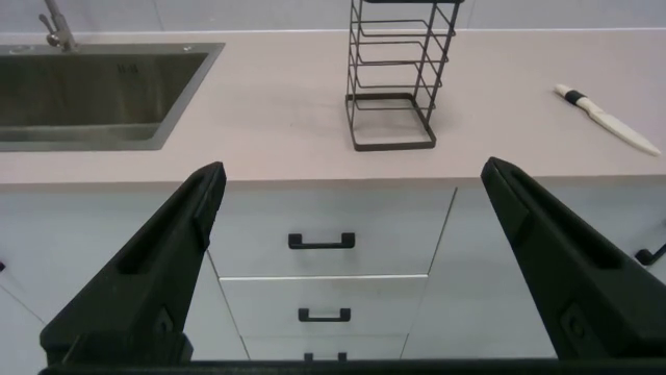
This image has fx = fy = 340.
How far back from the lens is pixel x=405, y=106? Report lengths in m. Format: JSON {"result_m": 0.567}
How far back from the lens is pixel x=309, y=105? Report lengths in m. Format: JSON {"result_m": 0.571}
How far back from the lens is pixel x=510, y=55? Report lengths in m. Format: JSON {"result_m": 0.766}
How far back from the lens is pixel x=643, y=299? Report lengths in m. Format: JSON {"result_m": 0.071}
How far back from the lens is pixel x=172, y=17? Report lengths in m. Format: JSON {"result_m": 0.833}
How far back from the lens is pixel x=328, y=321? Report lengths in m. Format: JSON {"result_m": 0.669}
